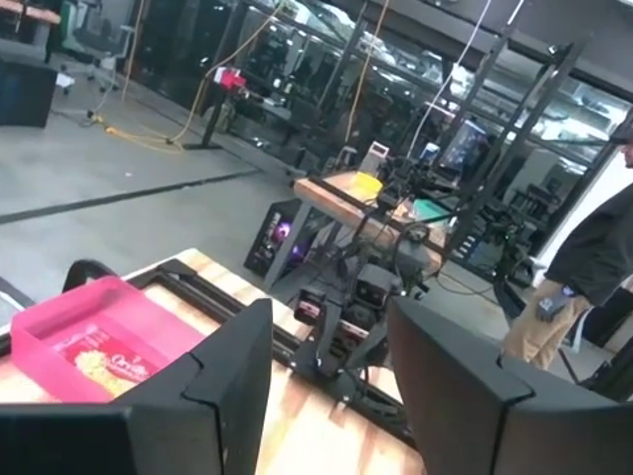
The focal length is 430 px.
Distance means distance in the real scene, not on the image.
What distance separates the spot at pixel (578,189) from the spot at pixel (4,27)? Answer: 5.19 metres
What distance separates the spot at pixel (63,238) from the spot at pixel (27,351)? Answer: 2.14 metres
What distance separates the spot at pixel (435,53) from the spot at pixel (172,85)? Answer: 3.05 metres
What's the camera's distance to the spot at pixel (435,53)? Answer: 4.12 metres
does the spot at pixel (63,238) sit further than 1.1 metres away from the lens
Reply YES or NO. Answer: YES
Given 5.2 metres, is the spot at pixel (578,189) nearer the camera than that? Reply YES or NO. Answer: YES
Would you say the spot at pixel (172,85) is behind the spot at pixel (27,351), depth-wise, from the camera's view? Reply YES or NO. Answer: YES
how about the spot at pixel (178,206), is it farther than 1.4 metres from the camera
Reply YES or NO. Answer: YES
